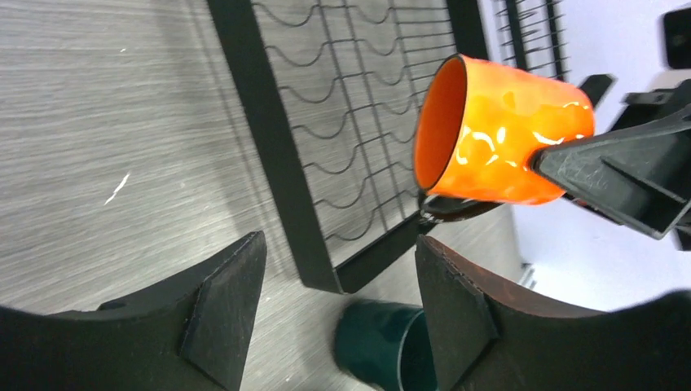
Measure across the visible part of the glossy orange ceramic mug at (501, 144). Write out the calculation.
Real span: about 7.8 cm
Edge pixels: (488, 200), (519, 70)
Span in the image = sqrt((519 - 488)^2 + (200 - 70)^2) = 134 px
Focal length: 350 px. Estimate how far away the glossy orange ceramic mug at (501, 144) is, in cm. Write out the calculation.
Depth = focal length * real span / span in the image = 350 * 7.8 / 134 = 20.4 cm
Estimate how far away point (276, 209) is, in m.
0.318
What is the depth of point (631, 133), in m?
0.190
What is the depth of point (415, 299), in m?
0.467
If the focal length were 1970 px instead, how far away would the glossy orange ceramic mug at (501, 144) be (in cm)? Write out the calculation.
Depth = focal length * real span / span in the image = 1970 * 7.8 / 134 = 114.7 cm
